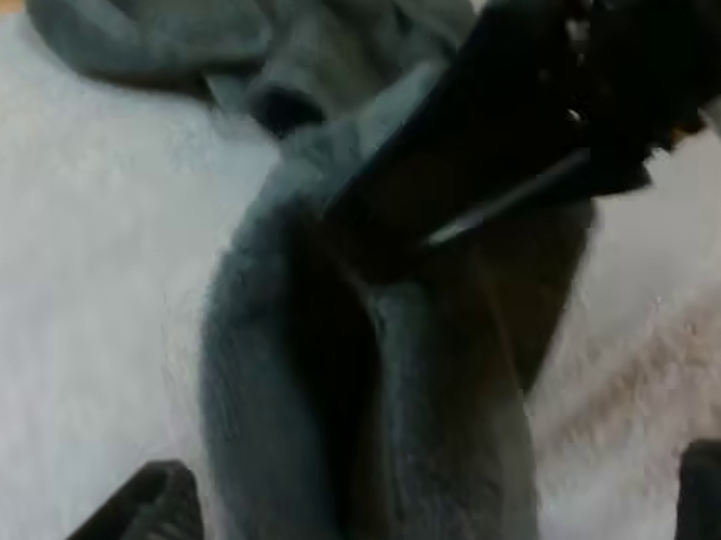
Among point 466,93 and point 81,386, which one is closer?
point 466,93

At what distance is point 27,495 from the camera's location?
40.5 cm

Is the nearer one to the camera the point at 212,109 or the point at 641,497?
the point at 641,497

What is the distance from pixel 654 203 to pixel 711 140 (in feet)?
0.245

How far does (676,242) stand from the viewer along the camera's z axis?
52.8 centimetres

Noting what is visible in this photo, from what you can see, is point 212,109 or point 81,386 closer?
point 81,386

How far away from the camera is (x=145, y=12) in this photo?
55.8 centimetres

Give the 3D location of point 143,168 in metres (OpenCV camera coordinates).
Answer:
(-0.114, -0.054, 0.545)

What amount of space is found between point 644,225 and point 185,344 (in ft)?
0.811

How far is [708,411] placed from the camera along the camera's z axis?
17.78 inches

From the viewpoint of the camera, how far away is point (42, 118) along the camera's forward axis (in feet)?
1.868

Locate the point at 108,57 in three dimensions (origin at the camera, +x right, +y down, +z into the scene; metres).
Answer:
(-0.142, -0.119, 0.583)

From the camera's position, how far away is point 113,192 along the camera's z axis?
531 millimetres

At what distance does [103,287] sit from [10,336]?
4.7 cm

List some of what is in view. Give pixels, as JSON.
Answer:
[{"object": "hanging towel", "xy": [376, 421]}]

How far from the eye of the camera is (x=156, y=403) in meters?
0.439

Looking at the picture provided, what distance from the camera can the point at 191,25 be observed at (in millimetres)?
568
